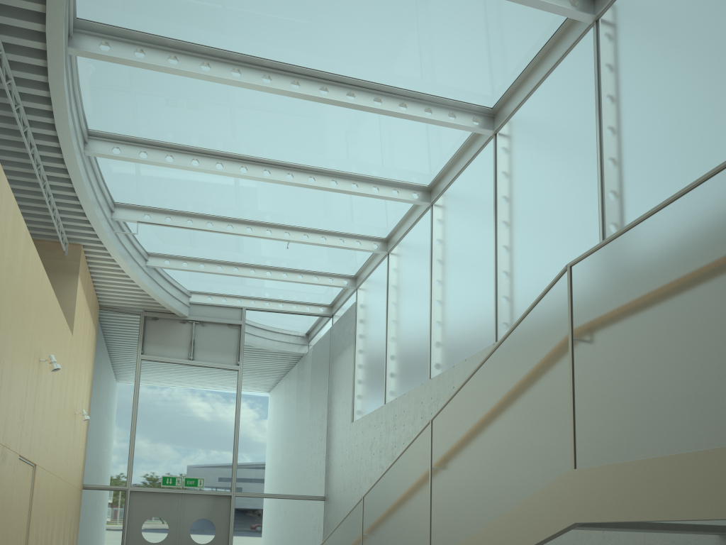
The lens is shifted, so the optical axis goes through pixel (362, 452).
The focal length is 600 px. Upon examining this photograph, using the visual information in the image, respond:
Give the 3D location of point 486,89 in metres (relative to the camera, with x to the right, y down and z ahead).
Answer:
(1.34, -3.95, 6.55)

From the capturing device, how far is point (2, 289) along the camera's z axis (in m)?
4.99

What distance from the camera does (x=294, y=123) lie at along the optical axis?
23.1ft

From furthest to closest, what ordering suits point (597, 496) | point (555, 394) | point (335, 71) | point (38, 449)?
point (38, 449) > point (335, 71) > point (555, 394) > point (597, 496)

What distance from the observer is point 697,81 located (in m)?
4.25

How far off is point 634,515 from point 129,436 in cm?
1088

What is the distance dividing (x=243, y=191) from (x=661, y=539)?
23.4ft

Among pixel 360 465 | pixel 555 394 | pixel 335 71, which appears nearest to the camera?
pixel 555 394

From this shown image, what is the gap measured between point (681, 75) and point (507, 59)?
2.29 metres

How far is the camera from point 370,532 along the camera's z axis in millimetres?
5367

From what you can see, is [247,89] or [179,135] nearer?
[247,89]

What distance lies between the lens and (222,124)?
23.0ft

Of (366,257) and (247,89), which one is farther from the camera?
(366,257)

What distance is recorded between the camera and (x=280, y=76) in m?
6.16

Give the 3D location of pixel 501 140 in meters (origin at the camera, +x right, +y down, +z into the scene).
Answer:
(1.57, -3.54, 6.82)

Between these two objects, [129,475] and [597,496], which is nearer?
[597,496]

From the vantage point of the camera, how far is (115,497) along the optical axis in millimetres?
11476

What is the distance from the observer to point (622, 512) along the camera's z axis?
2.45 metres

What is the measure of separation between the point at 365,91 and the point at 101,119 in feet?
9.97

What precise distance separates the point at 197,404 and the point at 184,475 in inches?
56.9

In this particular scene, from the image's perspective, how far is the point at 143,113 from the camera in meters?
6.79

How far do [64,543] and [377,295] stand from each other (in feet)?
21.5

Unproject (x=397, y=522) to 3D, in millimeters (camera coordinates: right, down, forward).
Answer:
(273, 553, 4784)
